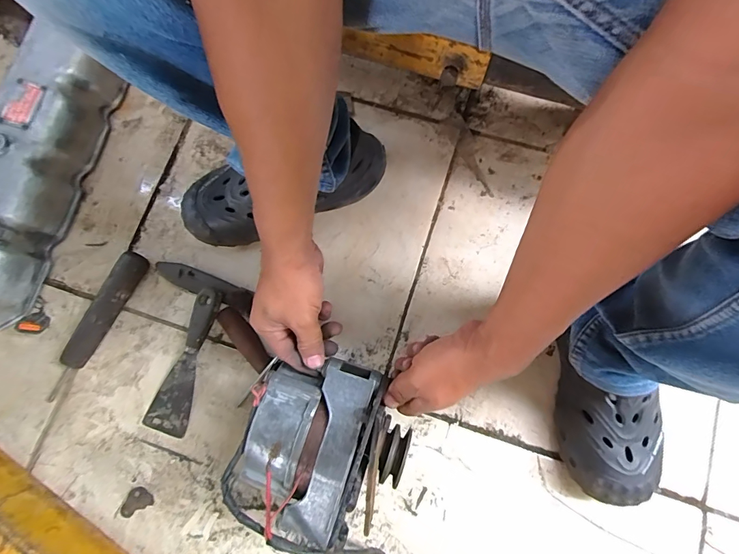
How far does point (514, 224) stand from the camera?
555 millimetres

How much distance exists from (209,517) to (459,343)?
386 millimetres

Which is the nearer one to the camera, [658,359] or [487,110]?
[658,359]

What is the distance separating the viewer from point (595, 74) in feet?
0.82

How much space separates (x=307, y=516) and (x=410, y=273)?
0.31 metres

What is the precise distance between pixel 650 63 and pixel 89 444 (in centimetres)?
65.9

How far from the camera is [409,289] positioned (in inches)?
21.45

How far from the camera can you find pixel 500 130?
586 mm

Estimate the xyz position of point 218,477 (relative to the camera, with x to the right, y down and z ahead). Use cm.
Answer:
(-18.6, 24.6, 49.1)

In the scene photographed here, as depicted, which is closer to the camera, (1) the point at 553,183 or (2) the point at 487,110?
(1) the point at 553,183

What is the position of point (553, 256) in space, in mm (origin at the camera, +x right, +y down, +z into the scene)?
(118, -13, 256)

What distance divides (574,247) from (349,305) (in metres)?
0.34

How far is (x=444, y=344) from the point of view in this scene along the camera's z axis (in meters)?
0.33

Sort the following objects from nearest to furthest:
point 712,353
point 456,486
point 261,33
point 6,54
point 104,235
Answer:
point 261,33 → point 712,353 → point 456,486 → point 104,235 → point 6,54

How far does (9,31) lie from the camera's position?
0.63m

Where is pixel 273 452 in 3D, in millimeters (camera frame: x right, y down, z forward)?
(-87, 160, 364)

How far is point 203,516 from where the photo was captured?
481mm

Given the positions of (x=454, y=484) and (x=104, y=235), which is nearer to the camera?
(x=454, y=484)

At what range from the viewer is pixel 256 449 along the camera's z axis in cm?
38.0

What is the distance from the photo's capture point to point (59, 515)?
1.238 feet

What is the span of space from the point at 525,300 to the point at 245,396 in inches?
15.05

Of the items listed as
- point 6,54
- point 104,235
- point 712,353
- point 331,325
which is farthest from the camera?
point 6,54

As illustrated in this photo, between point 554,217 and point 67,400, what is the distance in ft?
2.00
